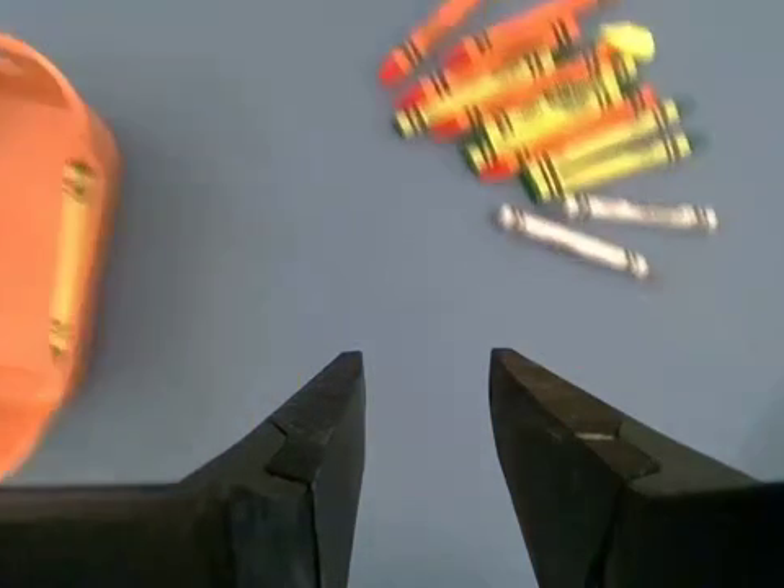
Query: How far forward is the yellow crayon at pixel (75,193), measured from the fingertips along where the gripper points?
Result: 12.8 cm
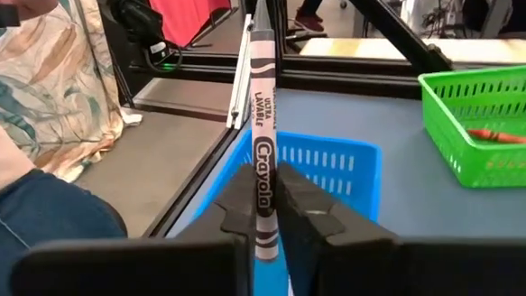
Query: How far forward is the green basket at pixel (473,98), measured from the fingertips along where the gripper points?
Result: 19.2 cm
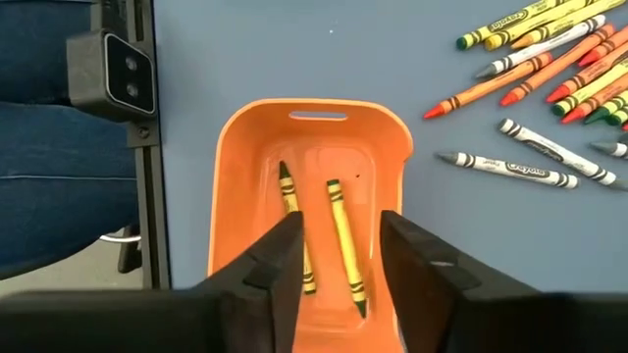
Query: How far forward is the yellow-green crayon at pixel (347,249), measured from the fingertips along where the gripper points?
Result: 8.6 cm
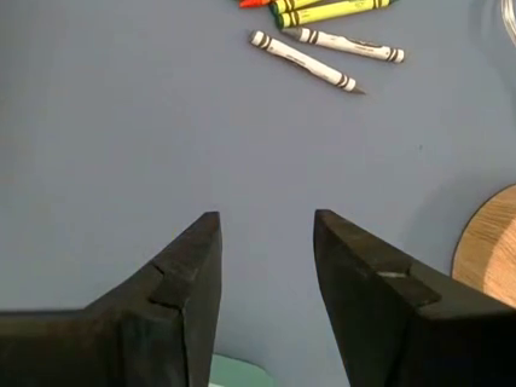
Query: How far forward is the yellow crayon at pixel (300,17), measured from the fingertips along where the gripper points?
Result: 17.5 cm
